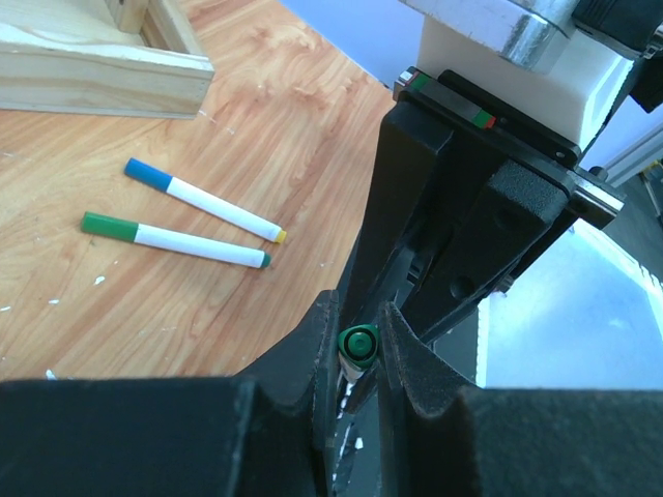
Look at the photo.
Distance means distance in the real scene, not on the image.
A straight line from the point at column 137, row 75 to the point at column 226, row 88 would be 12.1 cm long.
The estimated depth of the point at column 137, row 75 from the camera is 32.4 cm.
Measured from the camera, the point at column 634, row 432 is 3.1 cm away.
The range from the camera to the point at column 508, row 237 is 12.9 cm.
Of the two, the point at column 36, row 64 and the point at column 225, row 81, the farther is the point at column 225, row 81.
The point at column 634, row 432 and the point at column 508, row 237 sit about 10.4 cm from each other.
